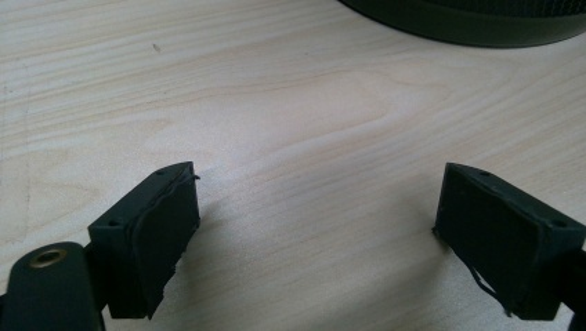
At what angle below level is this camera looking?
62 deg
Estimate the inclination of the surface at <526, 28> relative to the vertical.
2 deg
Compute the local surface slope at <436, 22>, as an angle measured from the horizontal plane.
86 deg
